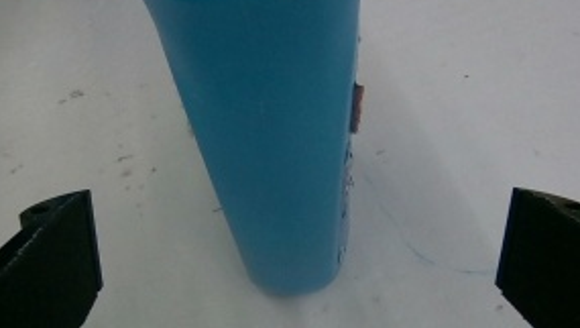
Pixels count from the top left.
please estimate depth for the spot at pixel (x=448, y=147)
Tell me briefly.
233 mm.
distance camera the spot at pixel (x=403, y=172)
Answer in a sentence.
The camera is 226 mm from the spot at pixel (x=403, y=172).
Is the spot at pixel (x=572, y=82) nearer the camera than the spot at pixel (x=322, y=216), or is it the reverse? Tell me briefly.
the spot at pixel (x=322, y=216)
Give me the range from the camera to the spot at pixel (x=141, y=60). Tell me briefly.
Roughly 282 mm from the viewpoint.
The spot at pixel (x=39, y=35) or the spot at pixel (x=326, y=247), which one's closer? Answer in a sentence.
That's the spot at pixel (x=326, y=247).
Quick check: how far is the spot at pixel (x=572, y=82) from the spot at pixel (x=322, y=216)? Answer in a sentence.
The distance is about 191 mm.
